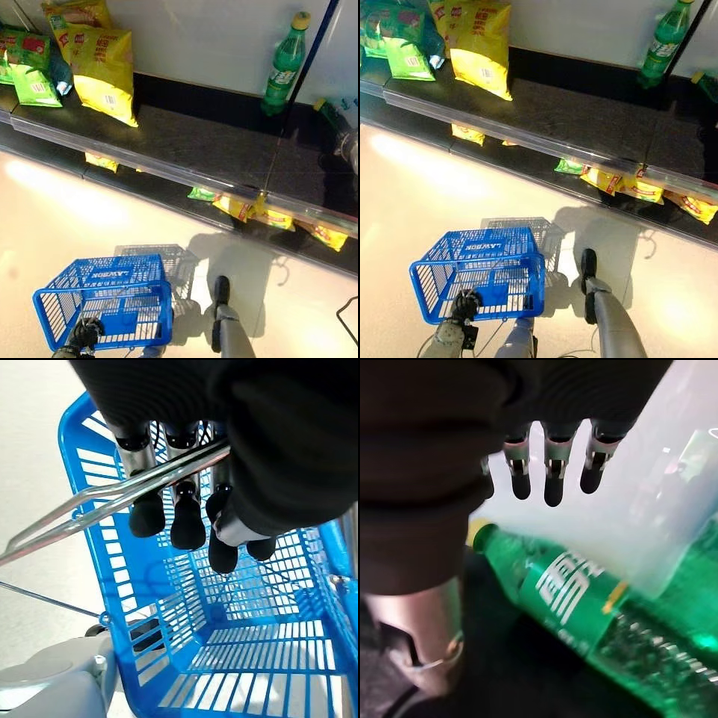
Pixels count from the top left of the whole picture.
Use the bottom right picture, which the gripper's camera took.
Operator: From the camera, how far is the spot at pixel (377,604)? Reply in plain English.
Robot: The distance from the camera to the spot at pixel (377,604) is 0.066 m.
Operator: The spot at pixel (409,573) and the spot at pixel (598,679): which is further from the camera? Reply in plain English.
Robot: When the spot at pixel (409,573) and the spot at pixel (598,679) are compared by camera distance, the farther is the spot at pixel (598,679).
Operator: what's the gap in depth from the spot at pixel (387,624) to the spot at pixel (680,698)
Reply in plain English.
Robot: The additional distance from the camera to the spot at pixel (680,698), beyond the spot at pixel (387,624), is 0.056 m.
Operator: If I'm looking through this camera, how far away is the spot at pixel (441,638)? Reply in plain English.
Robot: The distance from the camera to the spot at pixel (441,638) comes out to 0.077 m.
